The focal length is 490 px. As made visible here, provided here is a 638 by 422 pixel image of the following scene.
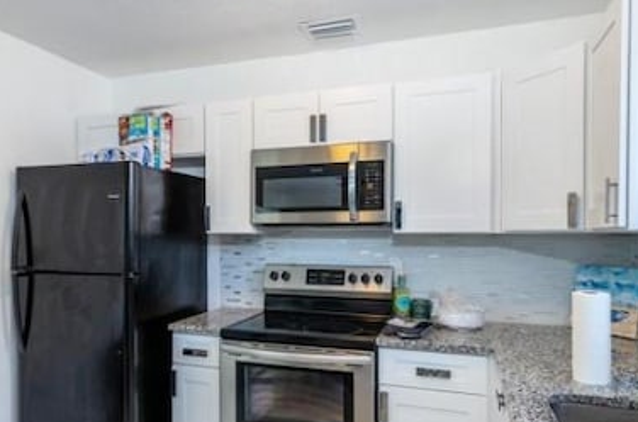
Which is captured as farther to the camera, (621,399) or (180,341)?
(180,341)

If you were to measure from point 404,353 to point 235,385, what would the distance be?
812 millimetres

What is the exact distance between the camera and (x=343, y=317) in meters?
2.65

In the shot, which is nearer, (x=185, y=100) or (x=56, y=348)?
(x=56, y=348)

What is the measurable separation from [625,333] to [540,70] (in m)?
1.20

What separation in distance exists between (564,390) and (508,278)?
1.17 metres

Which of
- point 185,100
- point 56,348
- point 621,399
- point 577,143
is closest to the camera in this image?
point 621,399

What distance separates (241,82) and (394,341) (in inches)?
73.4

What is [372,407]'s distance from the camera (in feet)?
6.85

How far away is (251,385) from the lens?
2271 millimetres

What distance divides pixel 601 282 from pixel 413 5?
1.55 metres

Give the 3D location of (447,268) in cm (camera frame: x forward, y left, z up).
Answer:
(270, -68, -32)

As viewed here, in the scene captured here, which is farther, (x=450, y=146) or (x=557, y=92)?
(x=450, y=146)

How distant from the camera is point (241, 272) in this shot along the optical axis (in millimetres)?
2996

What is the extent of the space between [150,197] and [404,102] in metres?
1.34

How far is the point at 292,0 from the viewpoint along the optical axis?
230cm

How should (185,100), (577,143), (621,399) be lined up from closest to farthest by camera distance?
1. (621,399)
2. (577,143)
3. (185,100)

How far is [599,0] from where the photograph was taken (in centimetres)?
243

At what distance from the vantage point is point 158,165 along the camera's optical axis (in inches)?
105

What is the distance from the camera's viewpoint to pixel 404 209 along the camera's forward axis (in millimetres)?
2482

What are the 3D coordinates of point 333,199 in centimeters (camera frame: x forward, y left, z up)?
(249, -7, 5)

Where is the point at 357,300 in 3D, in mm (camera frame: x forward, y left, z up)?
(2707, -203, -499)

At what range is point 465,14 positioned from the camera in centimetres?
253
